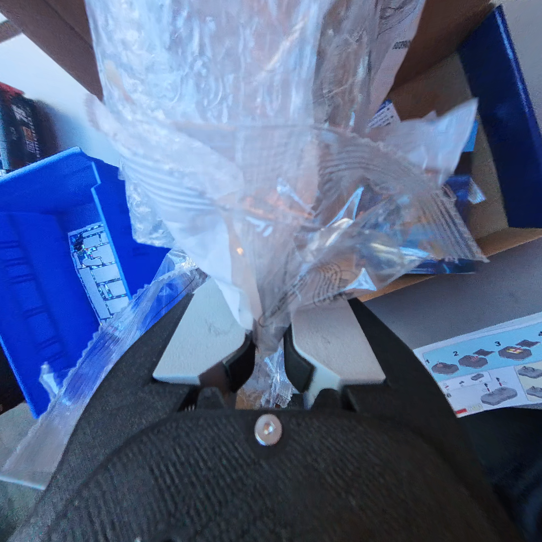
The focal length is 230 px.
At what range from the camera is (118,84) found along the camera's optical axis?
2.56 inches

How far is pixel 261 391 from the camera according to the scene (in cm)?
27.6

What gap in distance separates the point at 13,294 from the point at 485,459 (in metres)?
0.892

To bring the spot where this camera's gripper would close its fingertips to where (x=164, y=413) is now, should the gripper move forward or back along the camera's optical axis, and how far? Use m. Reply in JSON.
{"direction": "back", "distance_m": 0.096}

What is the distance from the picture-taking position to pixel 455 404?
1.157 feet

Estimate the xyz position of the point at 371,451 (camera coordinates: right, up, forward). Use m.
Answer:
(0.021, -0.037, 0.047)

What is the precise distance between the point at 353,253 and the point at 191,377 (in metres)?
0.062

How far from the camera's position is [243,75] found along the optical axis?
61mm

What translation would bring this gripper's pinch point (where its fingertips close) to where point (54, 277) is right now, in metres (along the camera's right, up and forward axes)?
(-0.314, -0.024, 0.178)

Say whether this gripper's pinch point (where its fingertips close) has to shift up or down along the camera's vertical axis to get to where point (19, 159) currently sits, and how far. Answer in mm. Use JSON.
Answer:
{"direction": "up", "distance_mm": 131}

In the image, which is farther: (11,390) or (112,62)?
(11,390)

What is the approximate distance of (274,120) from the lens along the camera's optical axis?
0.205 ft

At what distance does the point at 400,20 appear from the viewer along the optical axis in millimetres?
174

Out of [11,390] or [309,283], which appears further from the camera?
[11,390]

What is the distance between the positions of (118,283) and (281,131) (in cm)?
35.9

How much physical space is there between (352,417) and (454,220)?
4.42 inches

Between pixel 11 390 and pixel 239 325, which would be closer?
pixel 239 325

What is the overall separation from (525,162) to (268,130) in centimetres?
32.8

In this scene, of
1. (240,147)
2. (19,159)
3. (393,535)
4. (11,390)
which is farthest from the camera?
(11,390)

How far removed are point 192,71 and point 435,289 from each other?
1.242ft

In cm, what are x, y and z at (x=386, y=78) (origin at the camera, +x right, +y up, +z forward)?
(11.0, 18.4, 21.7)

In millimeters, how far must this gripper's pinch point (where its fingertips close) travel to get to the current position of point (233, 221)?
88

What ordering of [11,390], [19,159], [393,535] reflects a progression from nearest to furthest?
[393,535] → [19,159] → [11,390]

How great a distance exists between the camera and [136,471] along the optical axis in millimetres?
44

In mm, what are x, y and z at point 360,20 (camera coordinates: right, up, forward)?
(73, 207, 187)

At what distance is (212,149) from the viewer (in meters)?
0.064

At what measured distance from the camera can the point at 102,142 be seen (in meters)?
0.310
